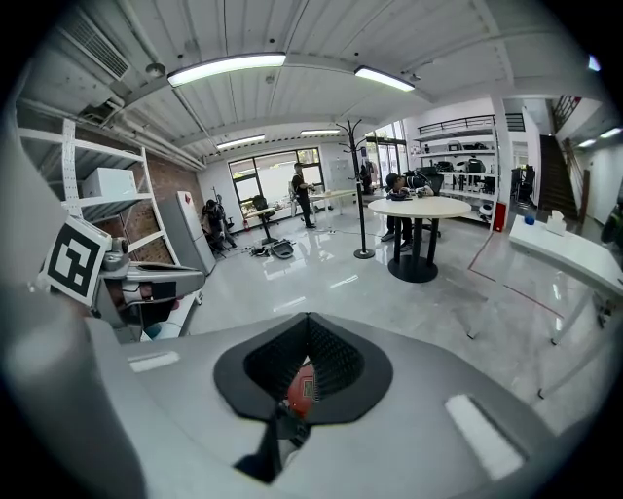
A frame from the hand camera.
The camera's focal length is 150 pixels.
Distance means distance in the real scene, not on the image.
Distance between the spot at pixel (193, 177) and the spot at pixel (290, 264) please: 14ft
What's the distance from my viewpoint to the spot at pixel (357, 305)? 4ft
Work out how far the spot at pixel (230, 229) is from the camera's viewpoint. 15ft
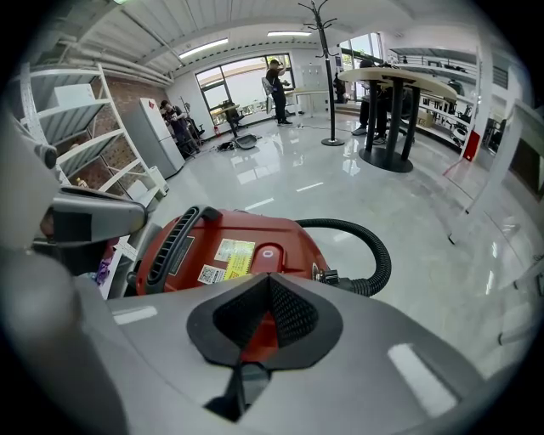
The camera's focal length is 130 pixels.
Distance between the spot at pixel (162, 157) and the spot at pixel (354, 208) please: 9ft
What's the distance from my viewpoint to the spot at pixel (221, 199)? 3ft
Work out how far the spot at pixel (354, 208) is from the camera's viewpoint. 2ft
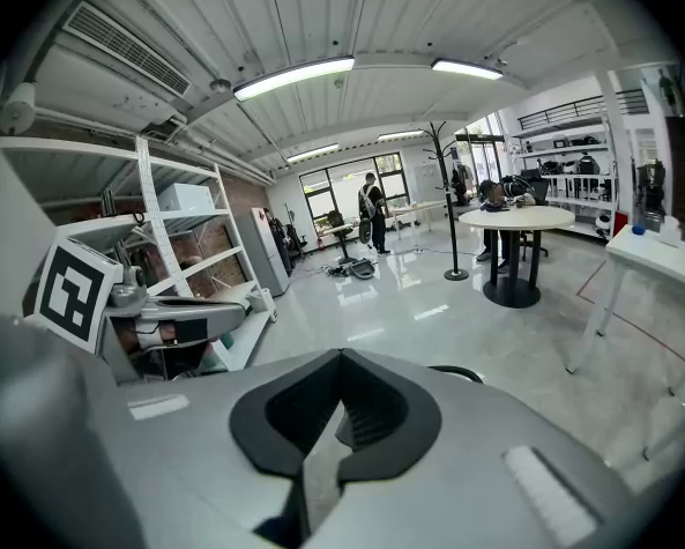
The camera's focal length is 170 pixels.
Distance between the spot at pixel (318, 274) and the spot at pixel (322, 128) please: 9ft
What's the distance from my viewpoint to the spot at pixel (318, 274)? 11ft
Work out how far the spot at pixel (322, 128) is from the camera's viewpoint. 9ft
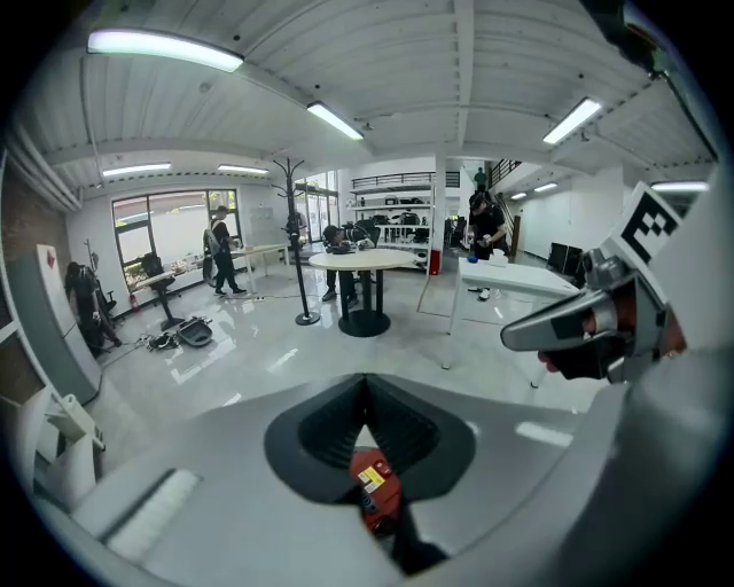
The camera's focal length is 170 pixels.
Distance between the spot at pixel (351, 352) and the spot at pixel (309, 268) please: 10ft
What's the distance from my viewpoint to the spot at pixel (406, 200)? 10ft
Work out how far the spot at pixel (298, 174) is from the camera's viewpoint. 13ft
